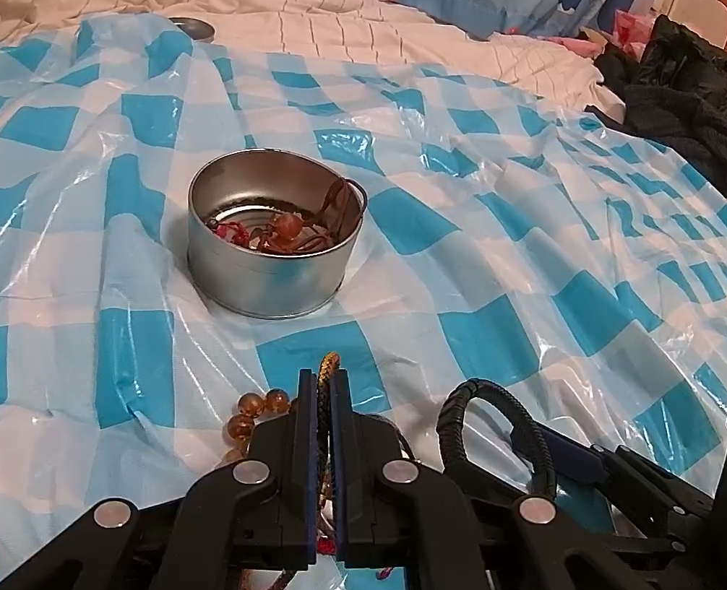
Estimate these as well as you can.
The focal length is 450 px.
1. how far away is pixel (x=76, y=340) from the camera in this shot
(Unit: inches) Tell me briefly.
Pixel (x=76, y=340) has a depth from the camera of 7.4 in.
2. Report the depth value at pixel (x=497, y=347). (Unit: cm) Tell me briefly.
From the lens, pixel (x=497, y=347) is about 26.7 cm away.
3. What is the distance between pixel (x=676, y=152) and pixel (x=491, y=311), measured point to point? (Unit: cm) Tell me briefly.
The distance of pixel (x=676, y=152) from pixel (x=491, y=311) is about 74.0 cm.
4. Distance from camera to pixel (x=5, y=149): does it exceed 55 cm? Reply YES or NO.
NO
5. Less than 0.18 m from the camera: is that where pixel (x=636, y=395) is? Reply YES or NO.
NO
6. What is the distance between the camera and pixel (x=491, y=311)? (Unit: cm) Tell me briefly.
The range from the camera to pixel (x=491, y=311) is 27.8 cm.
